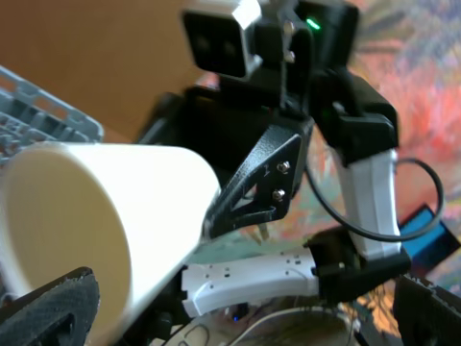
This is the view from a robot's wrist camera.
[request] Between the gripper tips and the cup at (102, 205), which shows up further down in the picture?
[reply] In the picture, the gripper tips appear further down.
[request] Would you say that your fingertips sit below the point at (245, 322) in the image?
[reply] No.
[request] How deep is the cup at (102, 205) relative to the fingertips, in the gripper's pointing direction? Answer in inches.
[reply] That'd be 0.7 inches.
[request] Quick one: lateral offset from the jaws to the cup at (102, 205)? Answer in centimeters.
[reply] 4.7 centimeters left to line up with the cup at (102, 205).
